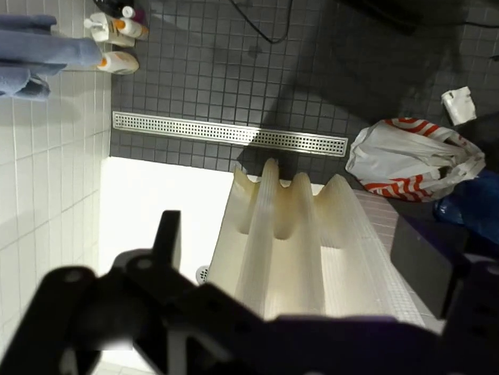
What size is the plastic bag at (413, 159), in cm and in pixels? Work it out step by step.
Real size ≈ 43.4 cm
Edges: (351, 147), (477, 172)
Size in pixels = √((477 - 351)² + (172 - 147)²) = 128 px
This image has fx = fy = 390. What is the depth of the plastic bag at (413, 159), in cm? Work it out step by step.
Distance from the camera = focal length · real size / size in pixels = 390 · 43.4 / 128 = 132.2 cm
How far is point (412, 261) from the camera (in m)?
0.144
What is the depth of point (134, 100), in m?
1.638
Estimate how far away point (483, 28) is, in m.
1.341
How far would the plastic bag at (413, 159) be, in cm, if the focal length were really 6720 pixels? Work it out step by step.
Distance from the camera = focal length · real size / size in pixels = 6720 · 43.4 / 128 = 2278.5 cm
